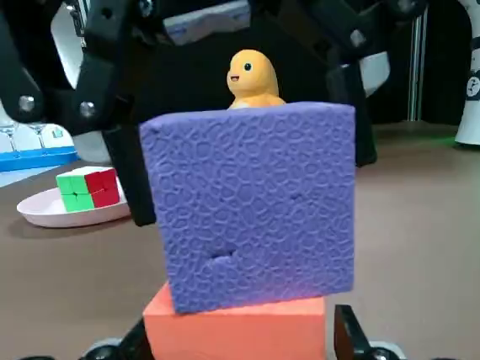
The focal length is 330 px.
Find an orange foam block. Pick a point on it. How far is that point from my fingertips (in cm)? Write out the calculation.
Where the fingertips would meet: at (253, 312), depth ≈ 15.6 cm
Orange foam block: at (240, 344), depth ≈ 10.5 cm
Ahead = object depth - fingertip depth = 10.5 - 15.6 = -5.1 cm
Right of the fingertips ≈ -0.2 cm
Down from the fingertips ≈ -0.6 cm
Straight-line distance = √(ahead² + right² + down²) = √((-5.1)² + (-0.2)² + (-0.6)²) = 5.1 cm
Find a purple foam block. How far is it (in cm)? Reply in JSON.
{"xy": [252, 203], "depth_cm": 9.3}
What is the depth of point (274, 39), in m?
1.149
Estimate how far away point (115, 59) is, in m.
0.126
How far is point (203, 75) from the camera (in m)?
1.174
